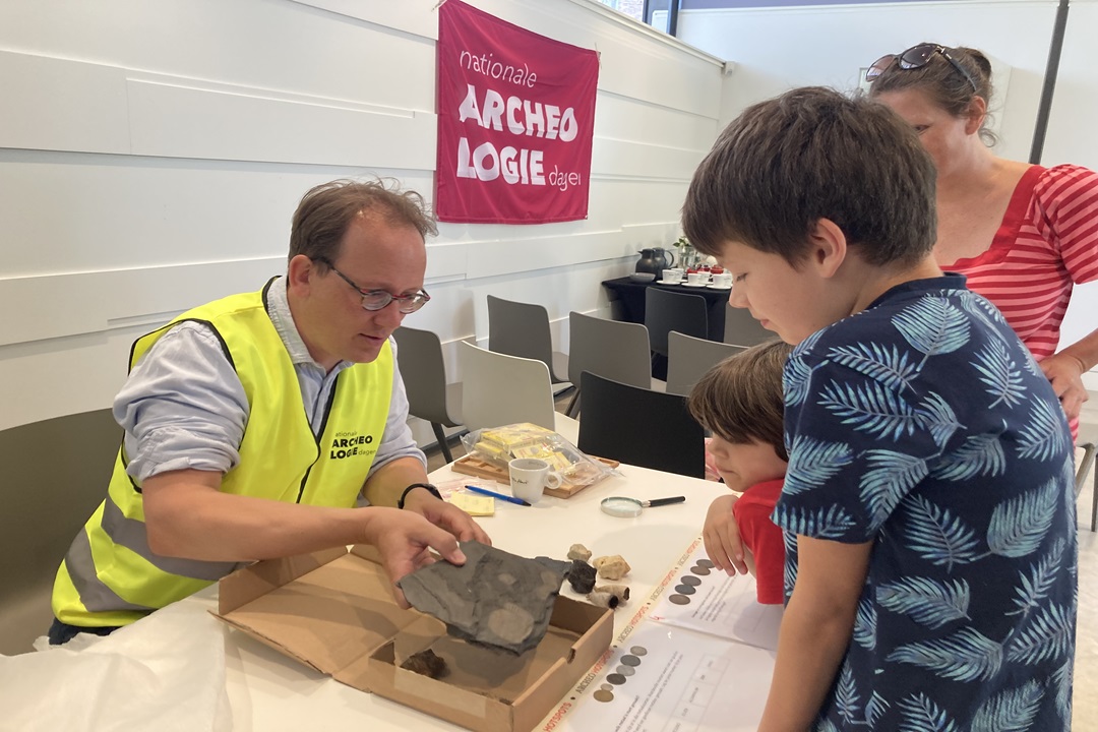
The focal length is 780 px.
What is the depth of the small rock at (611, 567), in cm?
127.1
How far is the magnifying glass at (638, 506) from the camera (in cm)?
154.9
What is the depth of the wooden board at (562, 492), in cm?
169.9
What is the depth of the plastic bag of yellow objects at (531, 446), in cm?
172.3
